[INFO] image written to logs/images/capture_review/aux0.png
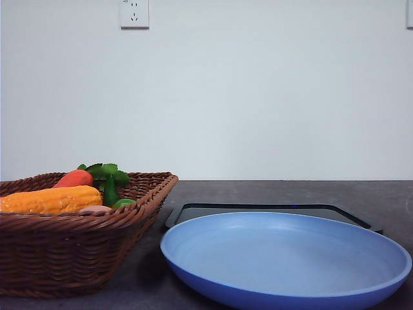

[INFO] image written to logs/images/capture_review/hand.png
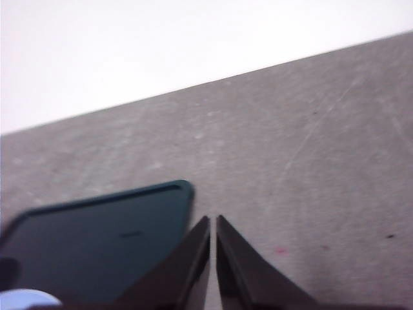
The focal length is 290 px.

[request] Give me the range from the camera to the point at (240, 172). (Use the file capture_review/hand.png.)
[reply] 367 mm.
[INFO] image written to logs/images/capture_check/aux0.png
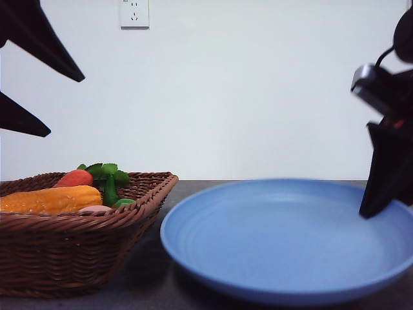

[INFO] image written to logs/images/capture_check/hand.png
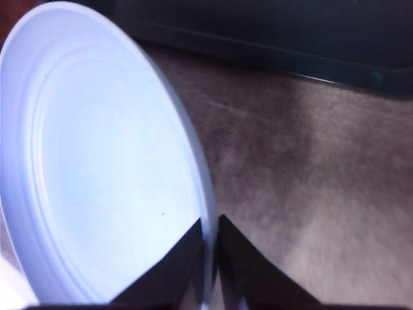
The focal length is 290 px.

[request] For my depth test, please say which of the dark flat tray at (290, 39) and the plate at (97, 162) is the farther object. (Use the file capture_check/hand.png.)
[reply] The plate.
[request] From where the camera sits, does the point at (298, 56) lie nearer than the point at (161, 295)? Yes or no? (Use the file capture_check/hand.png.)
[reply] No.
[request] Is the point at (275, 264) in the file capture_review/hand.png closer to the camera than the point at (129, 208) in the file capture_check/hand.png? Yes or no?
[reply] No.
